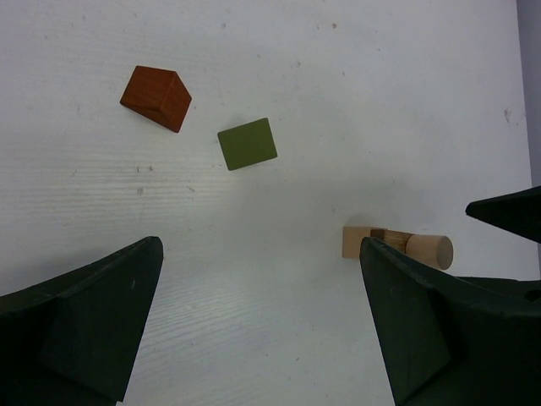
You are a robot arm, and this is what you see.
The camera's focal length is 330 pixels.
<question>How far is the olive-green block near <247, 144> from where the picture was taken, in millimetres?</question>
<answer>238 millimetres</answer>
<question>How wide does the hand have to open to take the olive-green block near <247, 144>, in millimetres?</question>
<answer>38 millimetres</answer>
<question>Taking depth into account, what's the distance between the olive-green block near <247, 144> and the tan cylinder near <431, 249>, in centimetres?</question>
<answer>18.1 centimetres</answer>
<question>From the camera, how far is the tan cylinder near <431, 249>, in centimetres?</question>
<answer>28.3 centimetres</answer>
